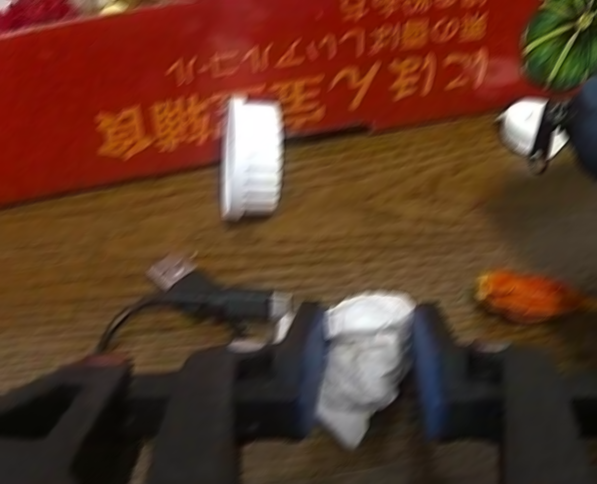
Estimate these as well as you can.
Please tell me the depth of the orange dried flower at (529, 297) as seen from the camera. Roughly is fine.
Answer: ~18 cm
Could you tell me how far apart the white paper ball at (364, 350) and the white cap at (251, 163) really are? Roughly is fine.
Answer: ~8 cm
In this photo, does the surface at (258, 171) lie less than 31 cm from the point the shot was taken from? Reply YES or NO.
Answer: YES
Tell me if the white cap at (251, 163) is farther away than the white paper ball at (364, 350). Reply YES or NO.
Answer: YES
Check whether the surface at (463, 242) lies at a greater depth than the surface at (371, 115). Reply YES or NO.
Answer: NO
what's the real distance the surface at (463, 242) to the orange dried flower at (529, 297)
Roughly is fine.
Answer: ~4 cm
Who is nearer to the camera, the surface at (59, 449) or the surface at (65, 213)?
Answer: The surface at (59, 449)
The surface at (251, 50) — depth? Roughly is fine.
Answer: ~22 cm
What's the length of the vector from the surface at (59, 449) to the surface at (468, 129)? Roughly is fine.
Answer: ~23 cm
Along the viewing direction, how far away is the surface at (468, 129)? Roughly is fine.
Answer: ~26 cm
